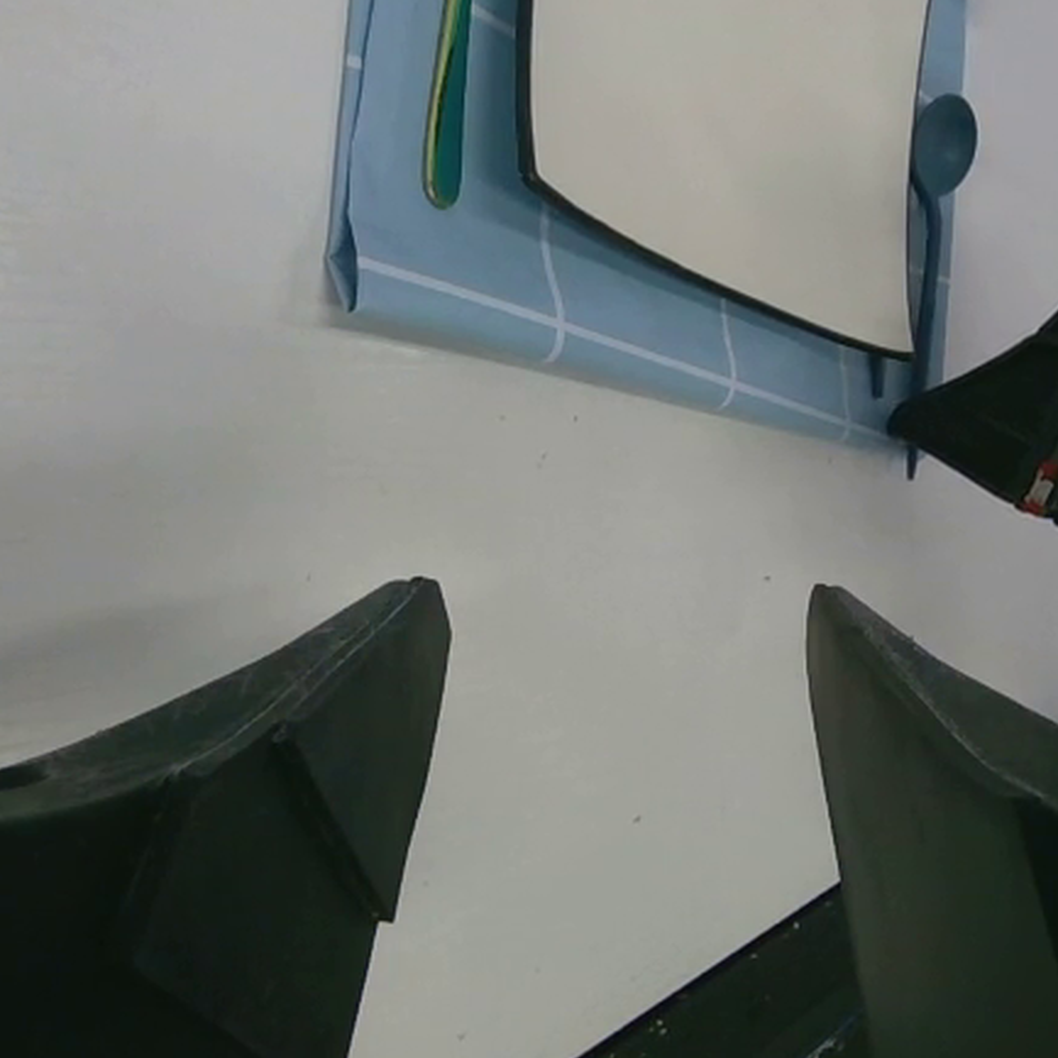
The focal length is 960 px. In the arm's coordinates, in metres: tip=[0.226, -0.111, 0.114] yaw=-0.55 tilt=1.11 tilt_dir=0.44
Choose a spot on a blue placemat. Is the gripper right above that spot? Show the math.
Blue placemat: pixel (492, 277)
Going straight down, the gripper lands at: (283, 545)
Gap right in the picture ≈ 0.055 m
Gap up in the picture ≈ 0.069 m
Picture right, in the arm's axes = (cos(yaw), sin(yaw)) = (cos(-0.55), sin(-0.55)) = (0.853, -0.523)
Picture up, in the arm's axes = (-sin(yaw), cos(yaw)) = (0.523, 0.853)
Move = gap right × picture right + gap up × picture up = 0.055 × (0.853, -0.523) + 0.069 × (0.523, 0.853) = (0.083, 0.030) m
Target = tip + move = (0.226, -0.111) + (0.083, 0.030) = (0.309, -0.081) m
Length of the move = √(0.083² + 0.030²) = 0.088 m
Lined up (within 0.02 m)? 0.088 ≥ 0.02, so no
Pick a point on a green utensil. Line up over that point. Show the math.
Green utensil: pixel (450, 81)
Going straight down, the gripper lands at: (283, 545)
Gap right in the picture ≈ 0.044 m
Gap up in the picture ≈ 0.120 m
Picture right, in the arm's axes = (cos(yaw), sin(yaw)) = (cos(-0.55), sin(-0.55)) = (0.853, -0.523)
Picture up, in the arm's axes = (-sin(yaw), cos(yaw)) = (0.523, 0.853)
Move = gap right × picture right + gap up × picture up = 0.044 × (0.853, -0.523) + 0.120 × (0.523, 0.853) = (0.100, 0.079) m
Target = tip + move = (0.226, -0.111) + (0.100, 0.079) = (0.326, -0.032) m
Length of the move = √(0.100² + 0.079²) = 0.127 m
Lined up to begin with (within 0.02 m)? 0.127 ≥ 0.02, so no
